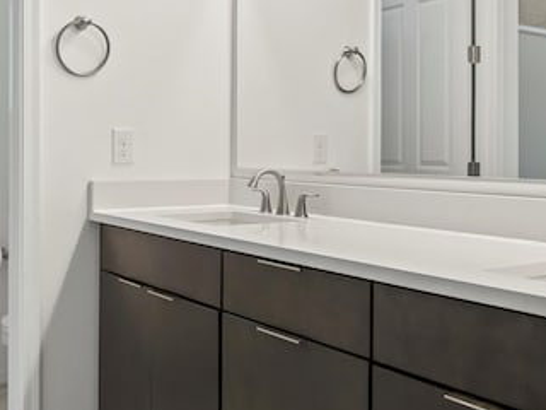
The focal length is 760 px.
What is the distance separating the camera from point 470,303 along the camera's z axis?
120 centimetres

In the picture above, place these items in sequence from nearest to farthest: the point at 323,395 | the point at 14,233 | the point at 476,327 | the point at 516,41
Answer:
the point at 476,327, the point at 323,395, the point at 516,41, the point at 14,233

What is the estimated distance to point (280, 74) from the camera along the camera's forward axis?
2541 mm

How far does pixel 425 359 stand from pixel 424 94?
3.21 feet

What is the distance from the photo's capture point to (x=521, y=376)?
112 centimetres

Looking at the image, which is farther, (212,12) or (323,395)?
(212,12)

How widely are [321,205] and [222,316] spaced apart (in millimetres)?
682

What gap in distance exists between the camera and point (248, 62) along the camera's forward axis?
261 cm

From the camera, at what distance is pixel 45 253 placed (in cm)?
232

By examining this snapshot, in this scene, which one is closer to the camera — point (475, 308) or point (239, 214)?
point (475, 308)

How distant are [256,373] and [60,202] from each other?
3.14ft

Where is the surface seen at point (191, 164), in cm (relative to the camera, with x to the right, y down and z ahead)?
(-28, -14, 261)

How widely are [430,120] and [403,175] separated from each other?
0.18m

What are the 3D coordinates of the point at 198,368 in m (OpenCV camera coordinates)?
(-0.18, 0.40, 1.91)

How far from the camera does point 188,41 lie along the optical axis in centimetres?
257

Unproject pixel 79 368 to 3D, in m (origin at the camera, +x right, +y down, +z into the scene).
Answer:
(-0.60, 0.50, 2.41)

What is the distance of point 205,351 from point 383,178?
713mm

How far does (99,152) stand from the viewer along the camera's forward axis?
94.2 inches

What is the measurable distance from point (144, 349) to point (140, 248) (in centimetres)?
28

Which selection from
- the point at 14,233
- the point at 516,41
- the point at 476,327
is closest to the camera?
the point at 476,327

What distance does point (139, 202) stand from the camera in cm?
246

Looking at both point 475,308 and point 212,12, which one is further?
point 212,12

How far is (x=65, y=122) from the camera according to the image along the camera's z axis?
2316 millimetres
